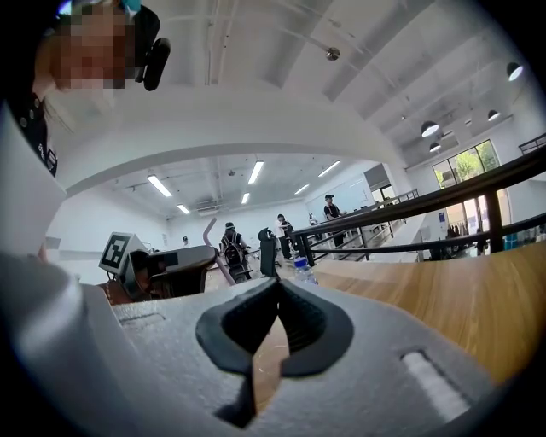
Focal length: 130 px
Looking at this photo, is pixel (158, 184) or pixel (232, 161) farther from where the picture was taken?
Pixel (232, 161)
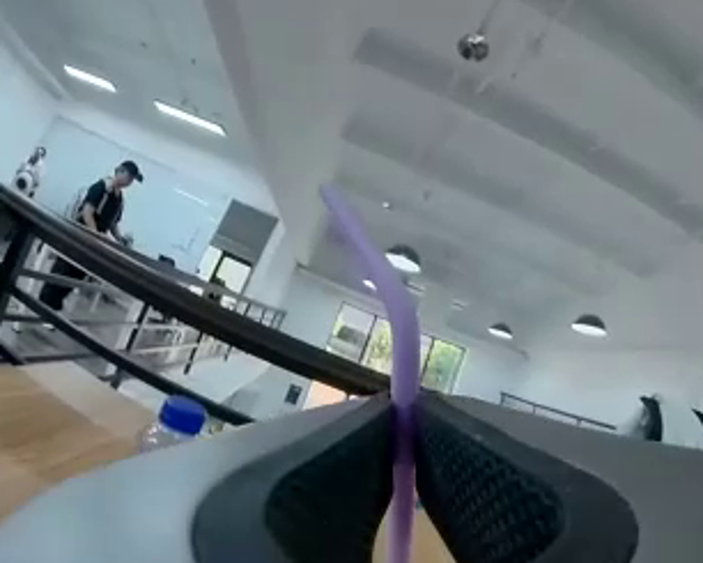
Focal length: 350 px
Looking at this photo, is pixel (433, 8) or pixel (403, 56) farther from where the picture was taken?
Pixel (403, 56)
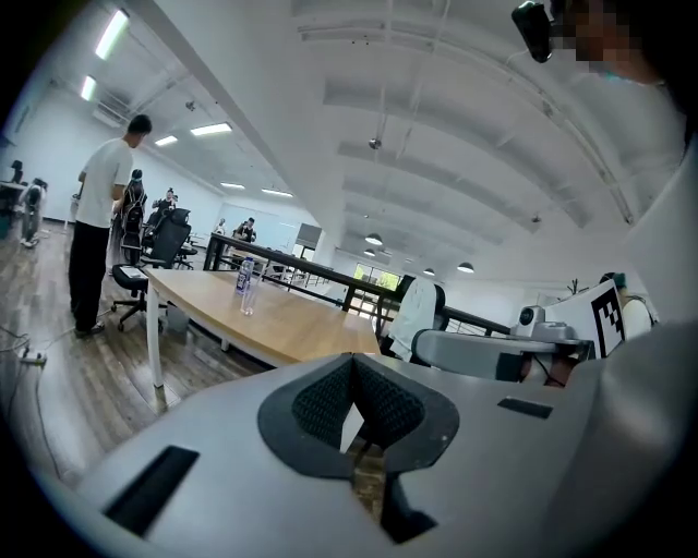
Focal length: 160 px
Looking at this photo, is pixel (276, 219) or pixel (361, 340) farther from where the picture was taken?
Pixel (276, 219)
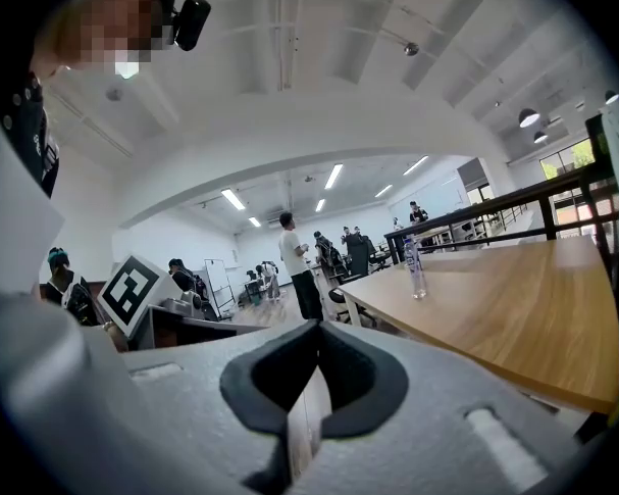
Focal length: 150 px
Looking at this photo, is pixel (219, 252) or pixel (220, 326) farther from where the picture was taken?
Pixel (219, 252)
